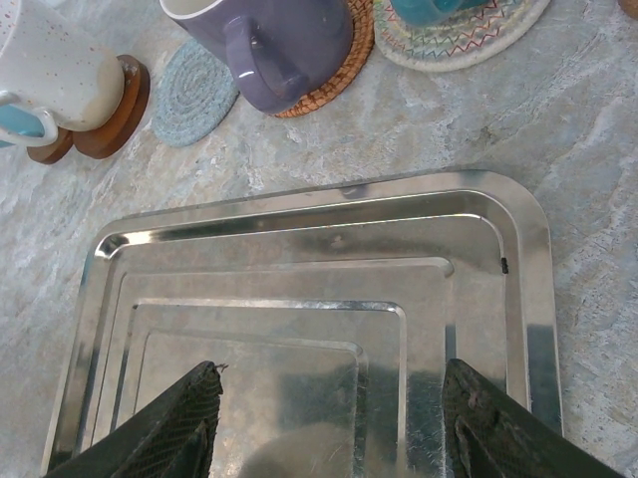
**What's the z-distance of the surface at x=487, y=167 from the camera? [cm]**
Around 19.3 cm

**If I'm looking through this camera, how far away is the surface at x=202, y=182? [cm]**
Around 29.9 cm

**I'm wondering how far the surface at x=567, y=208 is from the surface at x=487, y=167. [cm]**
Around 4.1 cm

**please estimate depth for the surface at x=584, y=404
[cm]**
Around 15.1 cm

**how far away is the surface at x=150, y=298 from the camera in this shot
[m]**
Around 0.296 m

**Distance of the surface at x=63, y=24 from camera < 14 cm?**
No

